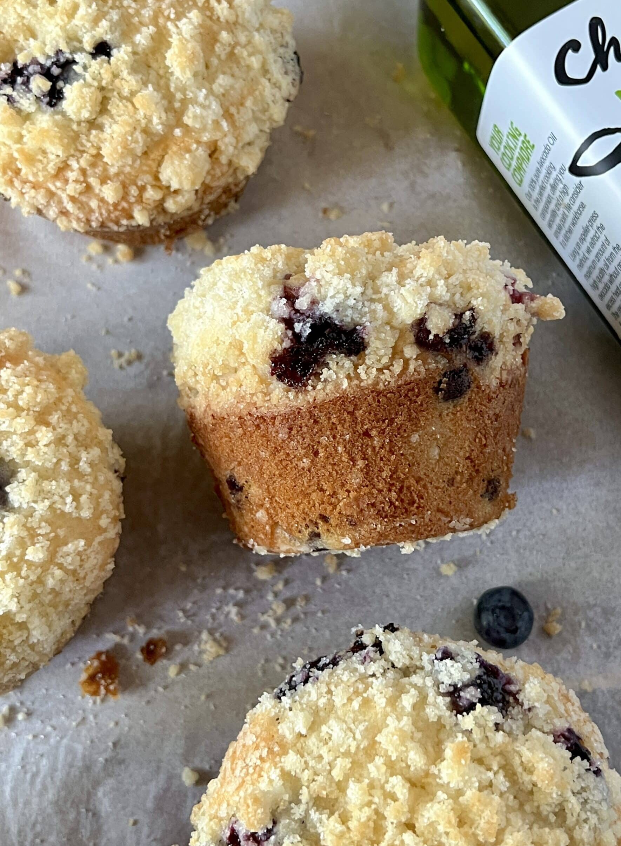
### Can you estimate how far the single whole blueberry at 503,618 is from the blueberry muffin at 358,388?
74 mm

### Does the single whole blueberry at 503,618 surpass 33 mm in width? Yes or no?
No

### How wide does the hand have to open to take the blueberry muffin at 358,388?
65 mm

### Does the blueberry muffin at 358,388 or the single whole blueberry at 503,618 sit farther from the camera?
The single whole blueberry

